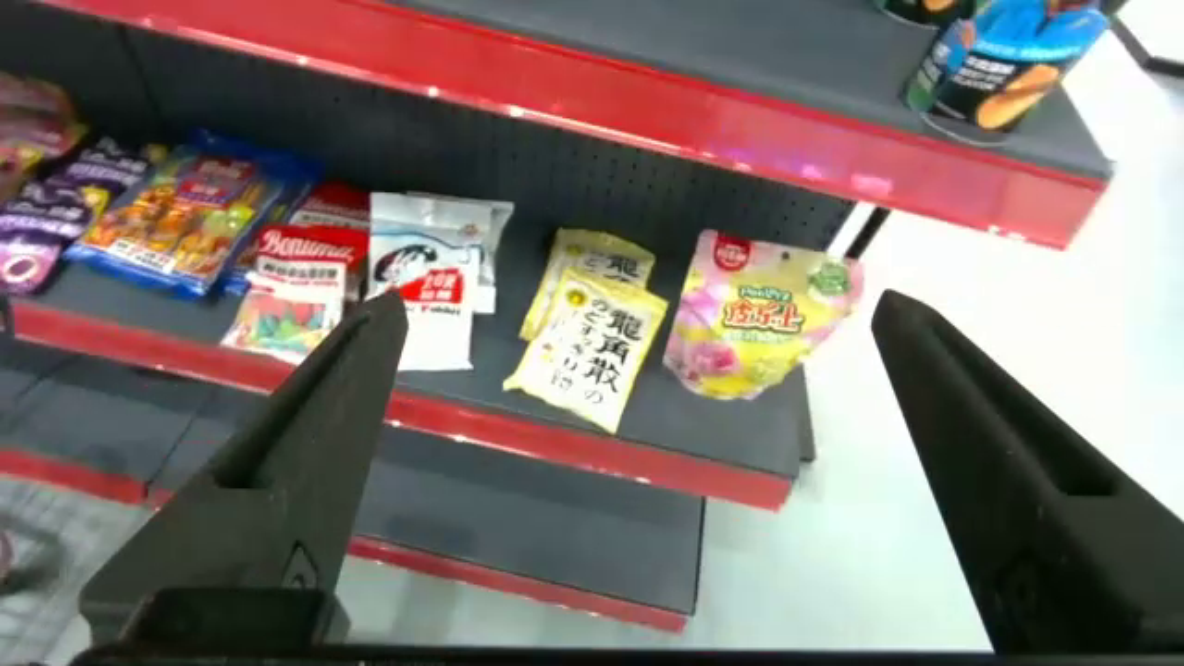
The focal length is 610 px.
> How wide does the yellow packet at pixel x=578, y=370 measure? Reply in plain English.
A gripper closing on the yellow packet at pixel x=578, y=370 needs an opening of about 12.0 centimetres.
